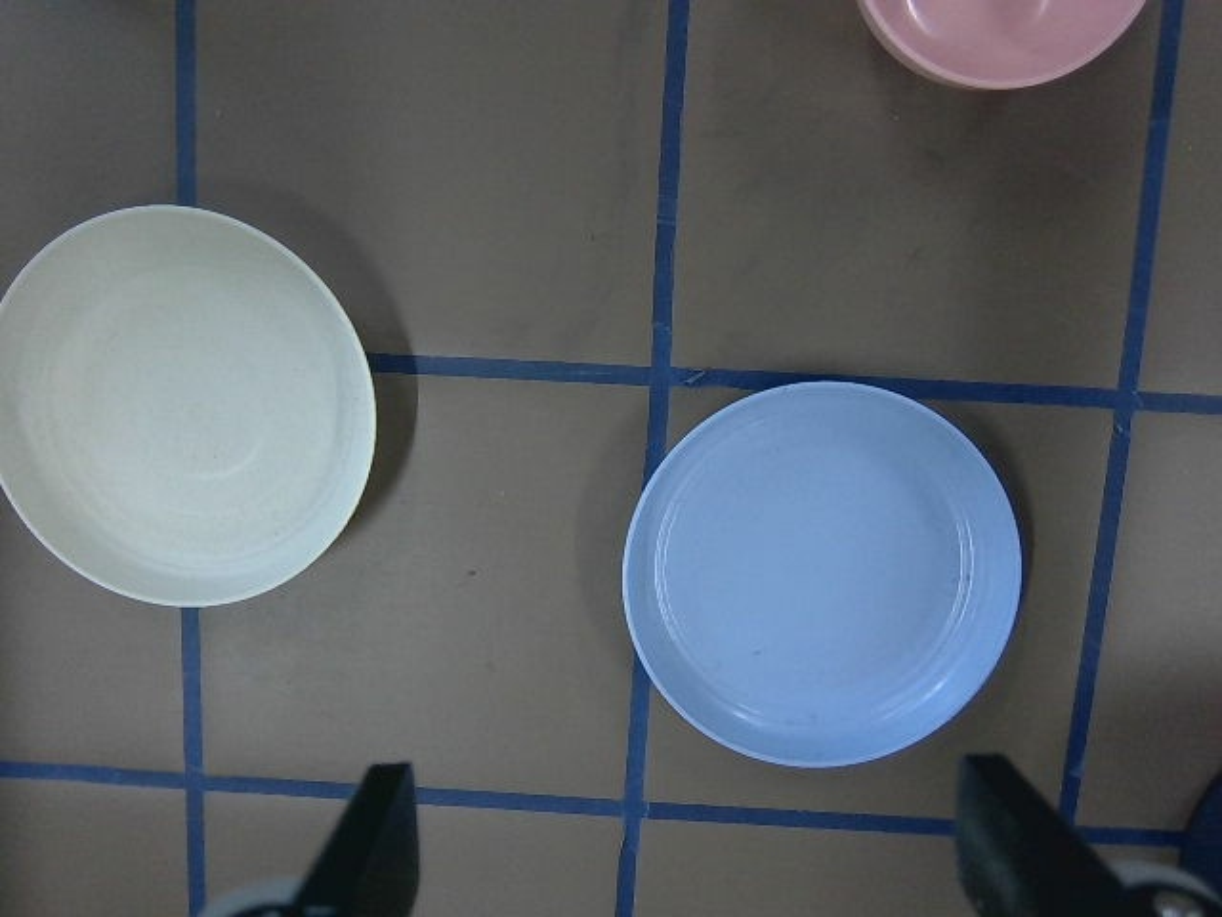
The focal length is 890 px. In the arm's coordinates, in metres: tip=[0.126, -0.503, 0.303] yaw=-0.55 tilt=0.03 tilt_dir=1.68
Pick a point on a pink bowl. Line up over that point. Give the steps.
Pink bowl: pixel (961, 42)
Going straight down, the gripper lands at: (654, 525)
Gap right in the image ≈ 0.150 m
Gap up in the image ≈ 0.232 m
Image right, in the arm's axes = (cos(yaw), sin(yaw)) = (cos(-0.55), sin(-0.55)) = (0.853, -0.523)
Image up, in the arm's axes = (-sin(yaw), cos(yaw)) = (0.523, 0.853)
Move = gap right · image right + gap up · image up = 0.150 · (0.853, -0.523) + 0.232 · (0.523, 0.853) = (0.249, 0.119) m
New position = tip + move = (0.126, -0.503) + (0.249, 0.119) = (0.375, -0.384) m
Length of the move = √(0.249² + 0.119²) = 0.276 m
Lined up to begin with (within 0.02 m)? 0.276 ≥ 0.02, so no
